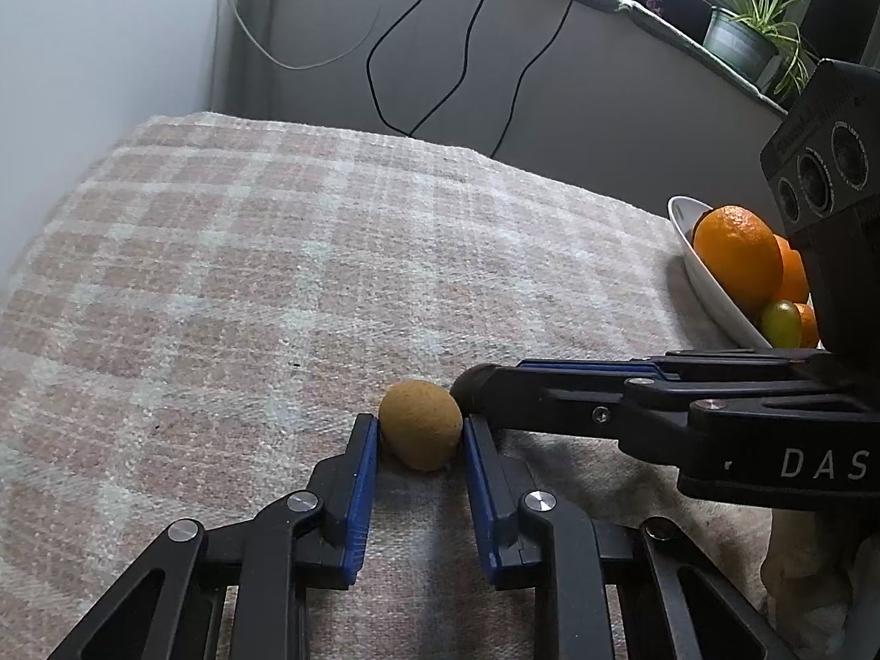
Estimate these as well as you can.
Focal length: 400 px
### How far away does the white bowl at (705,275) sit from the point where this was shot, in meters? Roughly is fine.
~0.20 m

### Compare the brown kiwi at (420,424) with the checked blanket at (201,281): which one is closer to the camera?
the brown kiwi

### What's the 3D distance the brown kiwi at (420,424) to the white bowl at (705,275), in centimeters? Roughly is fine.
~20 cm

